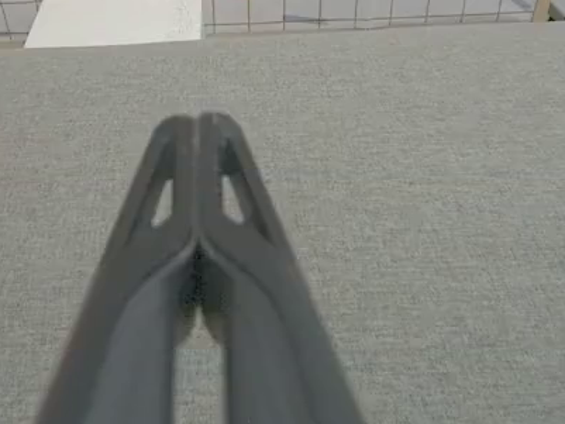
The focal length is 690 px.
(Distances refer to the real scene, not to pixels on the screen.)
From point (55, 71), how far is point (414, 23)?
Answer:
Approximately 67.6cm
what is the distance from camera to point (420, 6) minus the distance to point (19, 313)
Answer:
Approximately 69.4cm
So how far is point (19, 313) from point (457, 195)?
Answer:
Approximately 18.6cm
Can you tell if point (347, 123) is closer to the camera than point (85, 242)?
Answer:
No
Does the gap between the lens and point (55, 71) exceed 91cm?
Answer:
No
